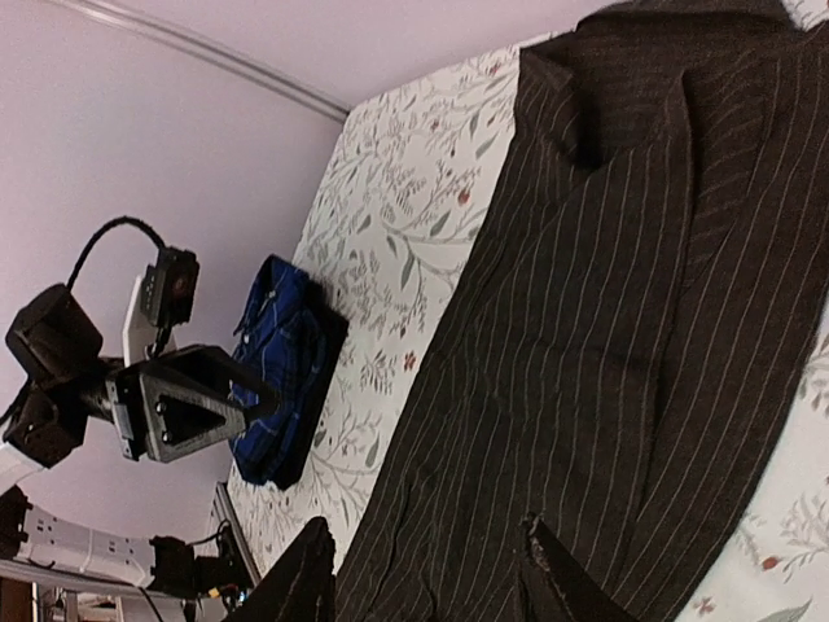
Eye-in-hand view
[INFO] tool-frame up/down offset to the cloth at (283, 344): 14.0 centimetres down
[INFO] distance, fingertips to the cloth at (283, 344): 38.9 centimetres
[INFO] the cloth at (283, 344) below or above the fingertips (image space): above
